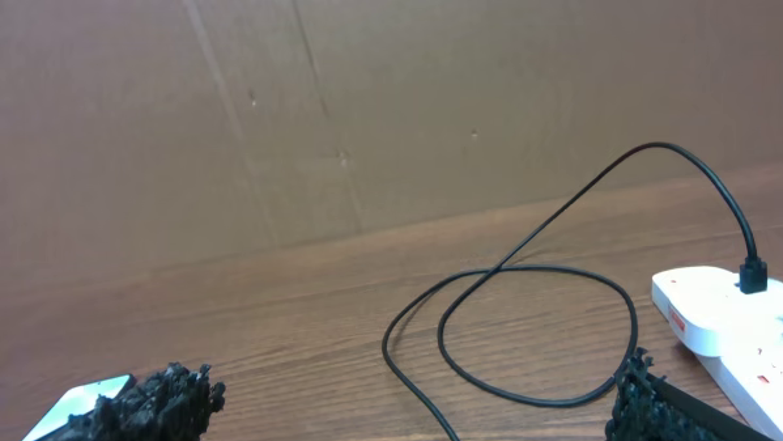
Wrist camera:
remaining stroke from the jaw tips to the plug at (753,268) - 16 cm.
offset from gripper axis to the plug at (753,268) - 21 cm to the right, 6 cm down.
